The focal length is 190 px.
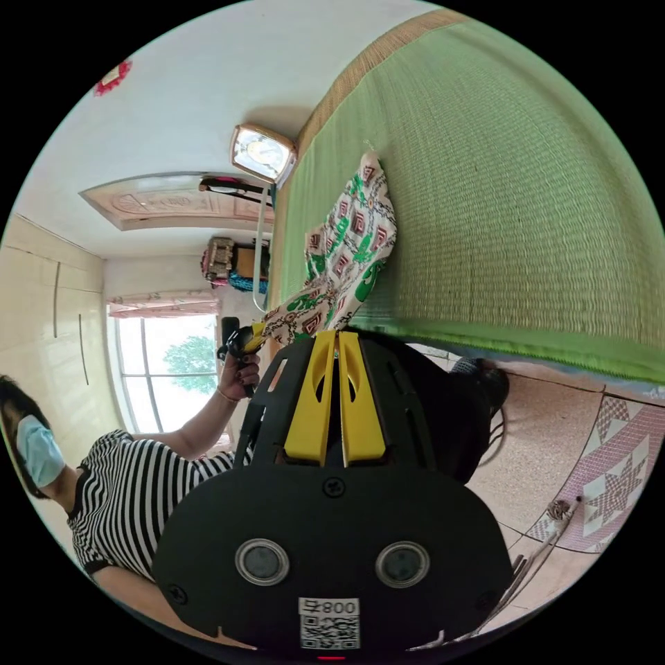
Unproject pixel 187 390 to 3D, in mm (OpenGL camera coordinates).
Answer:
(-2940, -1053, -3152)

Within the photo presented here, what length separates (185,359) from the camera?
3.06m

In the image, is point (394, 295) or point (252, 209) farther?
point (252, 209)

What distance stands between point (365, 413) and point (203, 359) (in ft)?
13.17

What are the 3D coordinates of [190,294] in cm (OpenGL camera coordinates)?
(-246.6, 73.5, -274.4)

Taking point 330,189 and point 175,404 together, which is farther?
point 175,404

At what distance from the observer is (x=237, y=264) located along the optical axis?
2484 millimetres

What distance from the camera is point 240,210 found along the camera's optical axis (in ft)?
5.78

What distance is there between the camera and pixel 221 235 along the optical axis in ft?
7.17

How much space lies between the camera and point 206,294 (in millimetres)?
2884

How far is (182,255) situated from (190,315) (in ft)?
3.52

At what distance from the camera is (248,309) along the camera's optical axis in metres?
3.34

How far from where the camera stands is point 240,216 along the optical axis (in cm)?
192.4

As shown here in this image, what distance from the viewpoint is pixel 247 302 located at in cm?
331.3

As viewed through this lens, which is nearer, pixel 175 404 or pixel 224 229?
pixel 224 229

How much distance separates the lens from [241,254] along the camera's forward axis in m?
2.50

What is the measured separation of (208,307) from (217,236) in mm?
1282

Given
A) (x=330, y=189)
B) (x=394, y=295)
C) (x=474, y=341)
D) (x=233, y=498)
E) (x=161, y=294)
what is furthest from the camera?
(x=161, y=294)

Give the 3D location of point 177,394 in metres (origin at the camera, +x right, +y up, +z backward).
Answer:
(-3.169, -1.149, -3.077)

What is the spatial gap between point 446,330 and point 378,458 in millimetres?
185

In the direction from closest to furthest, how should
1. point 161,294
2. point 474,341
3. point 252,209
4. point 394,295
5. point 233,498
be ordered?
point 233,498
point 474,341
point 394,295
point 252,209
point 161,294

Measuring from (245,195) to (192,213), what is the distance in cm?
103.6

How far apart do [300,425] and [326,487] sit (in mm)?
26
